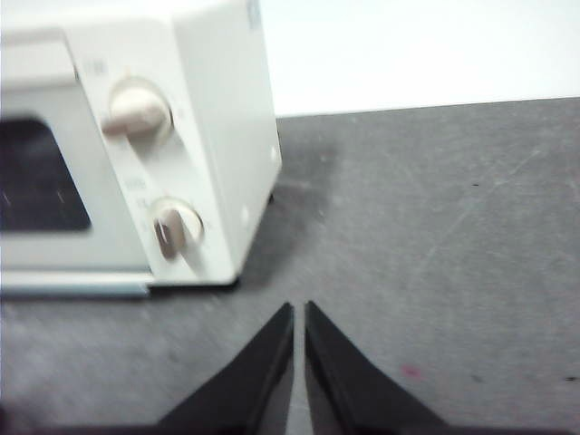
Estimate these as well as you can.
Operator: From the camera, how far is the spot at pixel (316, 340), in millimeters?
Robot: 94
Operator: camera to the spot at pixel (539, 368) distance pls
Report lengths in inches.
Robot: 9.3
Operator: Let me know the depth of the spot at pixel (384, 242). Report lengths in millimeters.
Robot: 361
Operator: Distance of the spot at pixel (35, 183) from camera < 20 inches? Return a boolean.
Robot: true
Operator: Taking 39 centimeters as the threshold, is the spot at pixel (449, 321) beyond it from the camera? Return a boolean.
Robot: false
